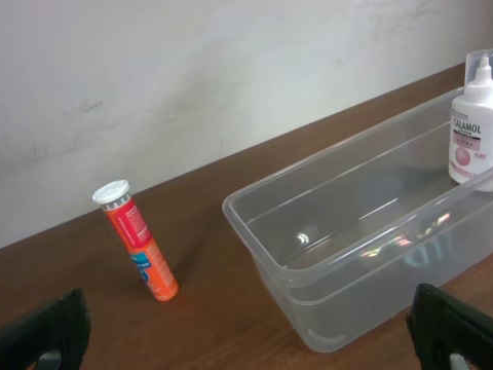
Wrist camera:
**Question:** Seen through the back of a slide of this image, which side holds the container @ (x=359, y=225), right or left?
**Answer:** left

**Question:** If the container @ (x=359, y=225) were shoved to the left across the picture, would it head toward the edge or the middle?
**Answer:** the middle

